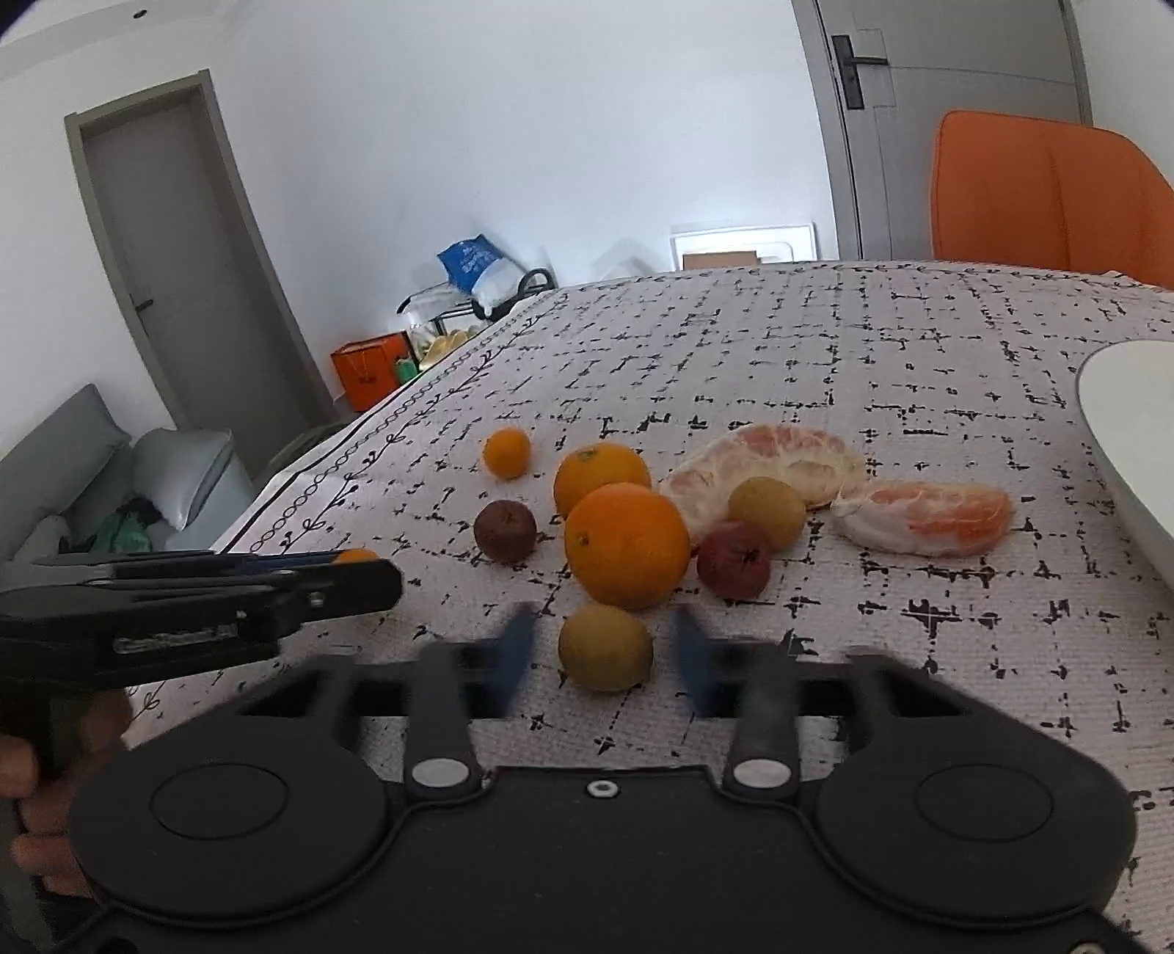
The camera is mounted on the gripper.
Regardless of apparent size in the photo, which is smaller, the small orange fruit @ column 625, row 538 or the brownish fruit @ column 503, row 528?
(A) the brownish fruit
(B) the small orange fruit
(A) the brownish fruit
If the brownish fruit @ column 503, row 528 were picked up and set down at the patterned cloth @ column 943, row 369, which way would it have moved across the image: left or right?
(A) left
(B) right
(B) right
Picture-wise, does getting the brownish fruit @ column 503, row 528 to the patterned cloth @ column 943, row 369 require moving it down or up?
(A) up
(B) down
(A) up
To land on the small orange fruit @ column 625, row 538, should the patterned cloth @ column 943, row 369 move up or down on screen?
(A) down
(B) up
(A) down
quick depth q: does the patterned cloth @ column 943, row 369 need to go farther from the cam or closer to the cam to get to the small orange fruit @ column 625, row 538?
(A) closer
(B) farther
(A) closer
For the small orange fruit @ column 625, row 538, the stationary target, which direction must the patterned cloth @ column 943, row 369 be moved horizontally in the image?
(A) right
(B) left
(B) left
